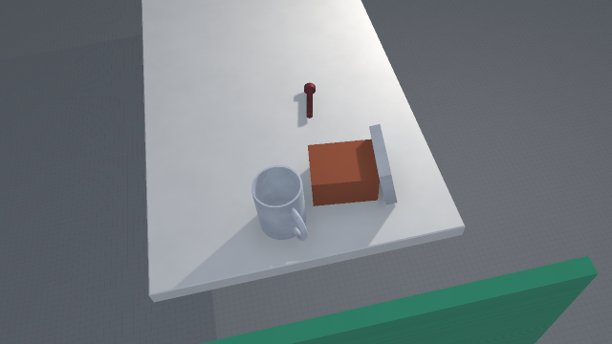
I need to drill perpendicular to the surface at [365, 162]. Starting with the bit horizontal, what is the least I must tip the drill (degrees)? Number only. 90
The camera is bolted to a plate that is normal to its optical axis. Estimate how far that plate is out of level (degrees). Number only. 37
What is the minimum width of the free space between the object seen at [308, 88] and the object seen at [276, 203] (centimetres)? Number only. 18.3
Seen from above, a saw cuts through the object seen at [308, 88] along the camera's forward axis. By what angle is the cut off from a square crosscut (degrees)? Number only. 89
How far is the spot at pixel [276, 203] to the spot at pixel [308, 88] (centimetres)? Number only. 26.3
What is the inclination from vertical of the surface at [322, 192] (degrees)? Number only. 0
